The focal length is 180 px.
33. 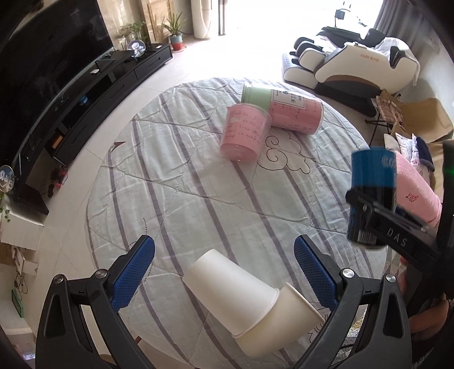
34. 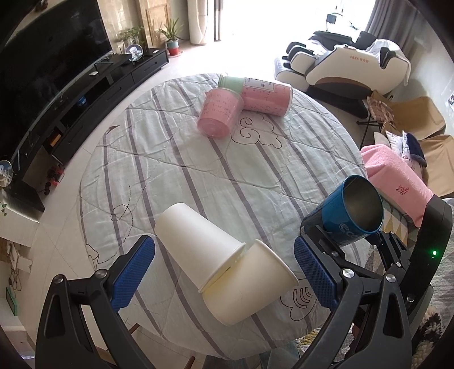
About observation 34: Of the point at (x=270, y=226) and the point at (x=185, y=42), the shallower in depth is the point at (x=270, y=226).
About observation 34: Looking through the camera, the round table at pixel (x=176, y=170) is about 0.258 metres away.
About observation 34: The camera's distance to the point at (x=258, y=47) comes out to 1.906 metres.
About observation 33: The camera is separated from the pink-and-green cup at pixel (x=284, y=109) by 0.233 metres.
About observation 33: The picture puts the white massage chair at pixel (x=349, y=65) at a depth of 0.879 metres.
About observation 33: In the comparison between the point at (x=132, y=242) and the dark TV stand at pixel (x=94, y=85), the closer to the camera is the point at (x=132, y=242).
